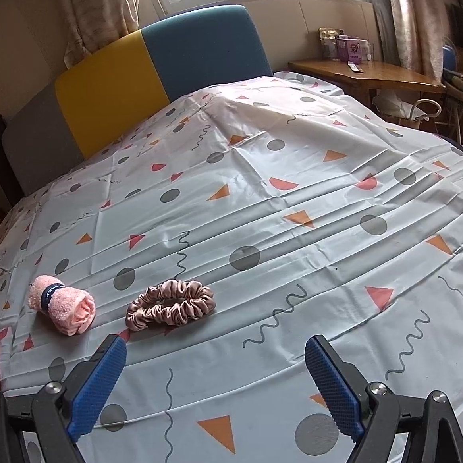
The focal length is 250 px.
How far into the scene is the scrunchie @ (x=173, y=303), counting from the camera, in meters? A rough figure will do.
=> Close to 0.22 meters.
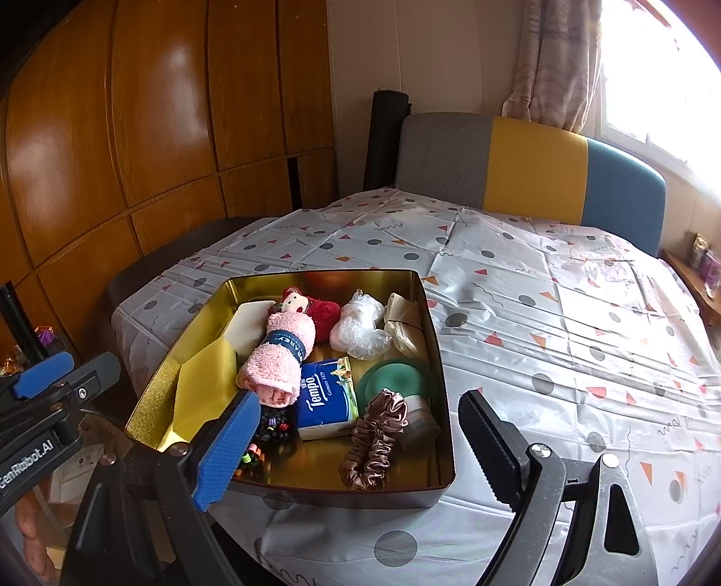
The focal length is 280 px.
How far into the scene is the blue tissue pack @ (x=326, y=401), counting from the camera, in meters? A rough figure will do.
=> Close to 0.23 meters.
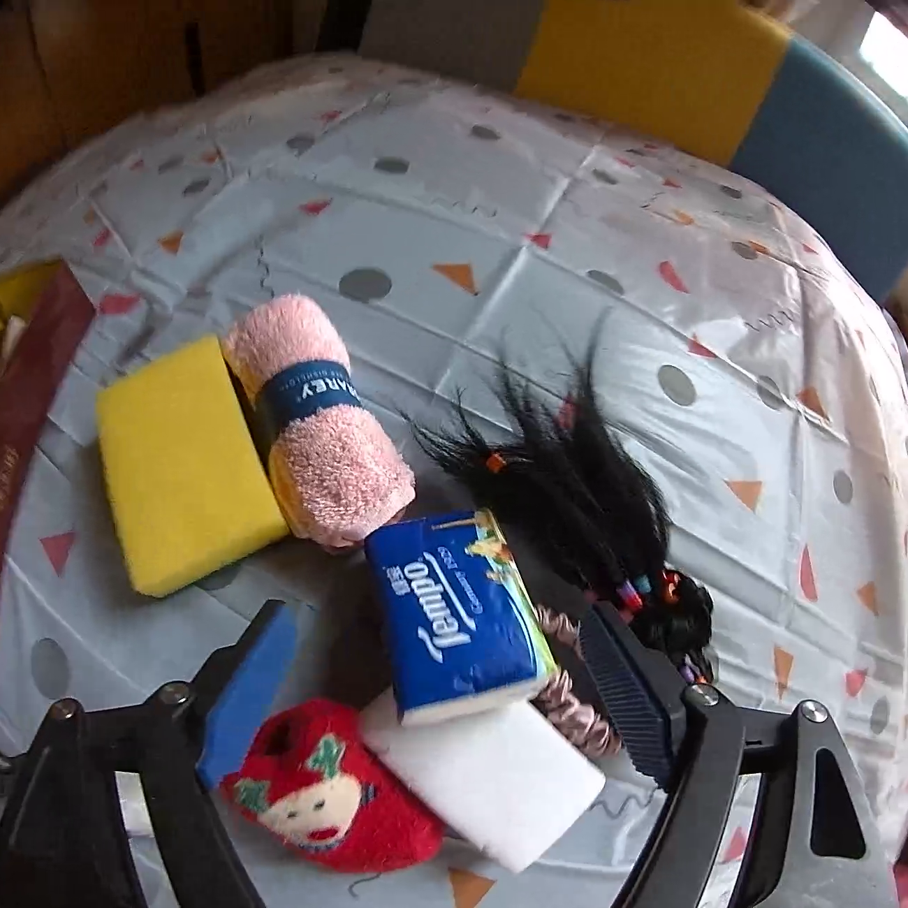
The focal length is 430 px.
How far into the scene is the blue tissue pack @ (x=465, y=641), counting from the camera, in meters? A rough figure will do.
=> Close to 0.13 meters.
